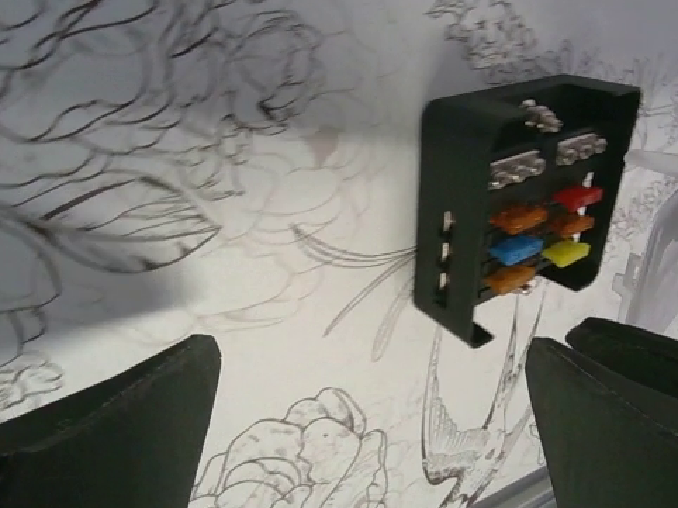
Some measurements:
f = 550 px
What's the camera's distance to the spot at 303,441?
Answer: Looks like 221 mm.
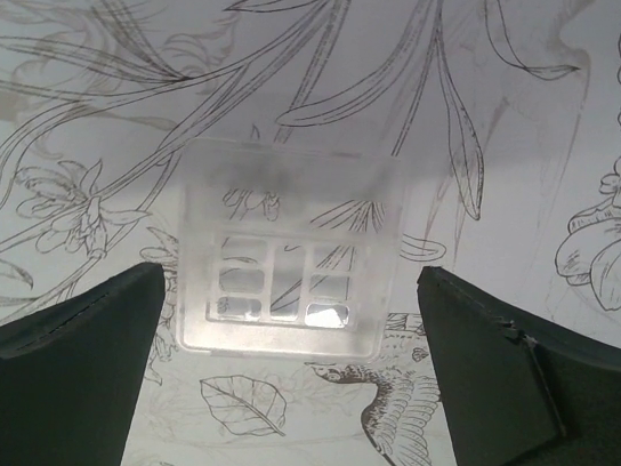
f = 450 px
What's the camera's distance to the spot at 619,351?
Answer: Looks like 83 mm.
